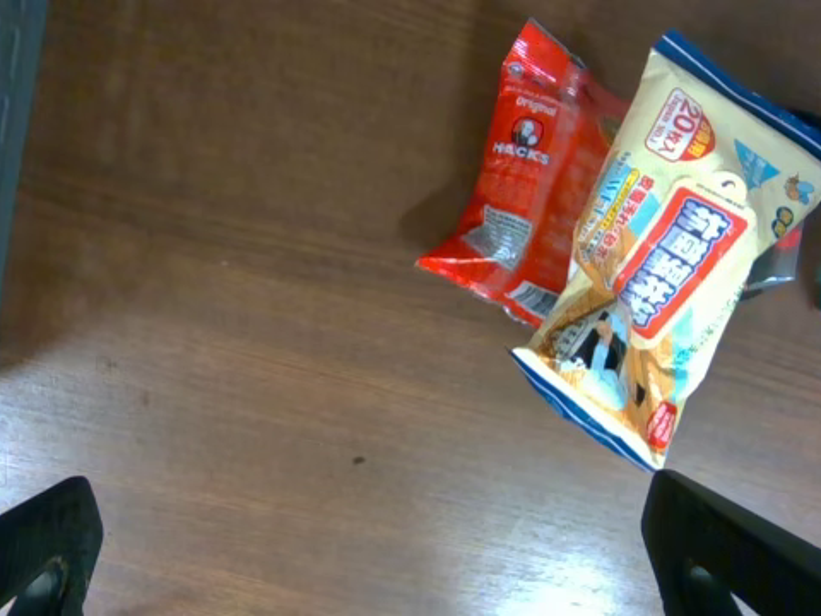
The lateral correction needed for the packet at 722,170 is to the right.
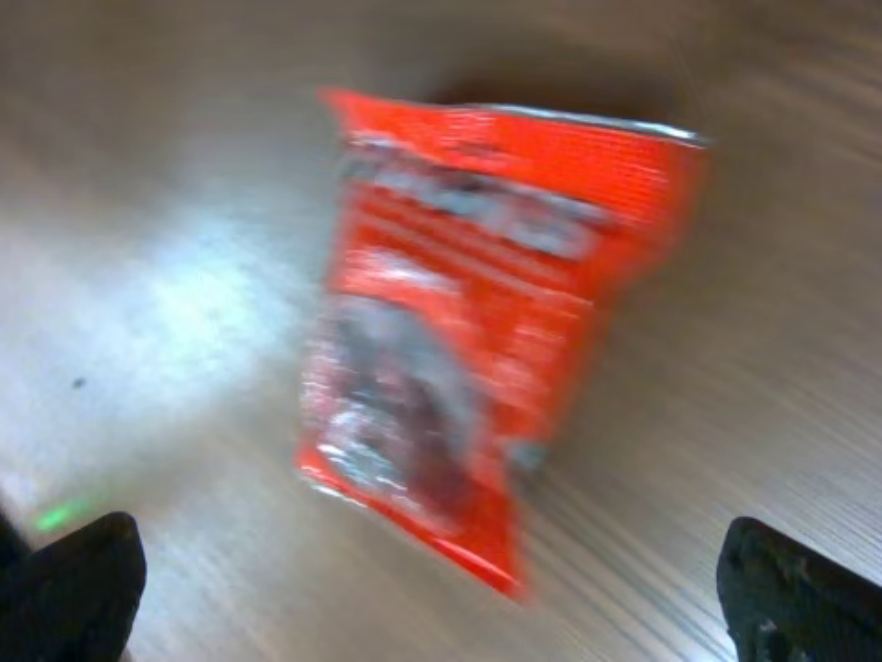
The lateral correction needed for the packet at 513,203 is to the right.
